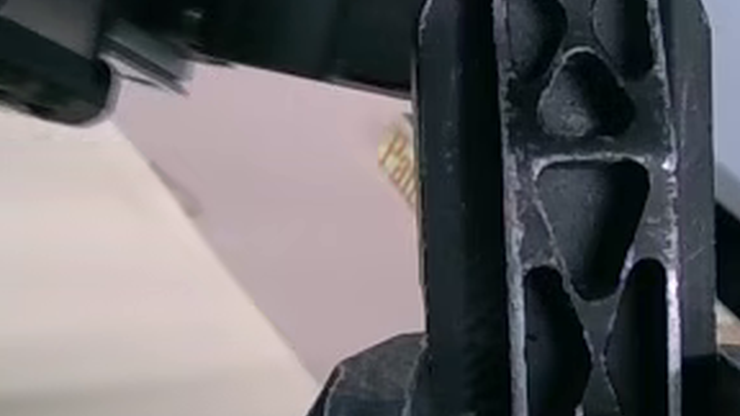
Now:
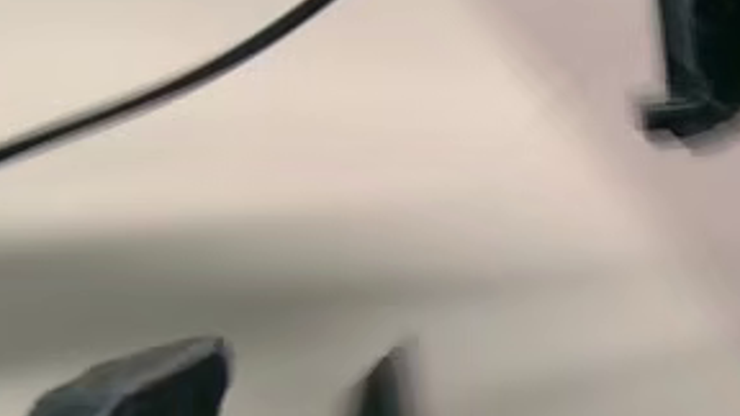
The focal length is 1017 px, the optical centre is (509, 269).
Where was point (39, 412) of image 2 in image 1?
on the gripper
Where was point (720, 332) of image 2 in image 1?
out of view
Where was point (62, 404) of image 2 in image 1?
on the gripper
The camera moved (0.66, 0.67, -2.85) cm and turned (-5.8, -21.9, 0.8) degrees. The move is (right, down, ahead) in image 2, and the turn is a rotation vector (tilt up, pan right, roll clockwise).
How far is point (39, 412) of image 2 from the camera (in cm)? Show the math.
Match in image 1: it moves with the camera, so can't triangulate
Depth ≈ 7.6 cm
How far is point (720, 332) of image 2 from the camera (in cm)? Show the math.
Match in image 1: out of view, so can't triangulate
Depth ≈ 42.5 cm
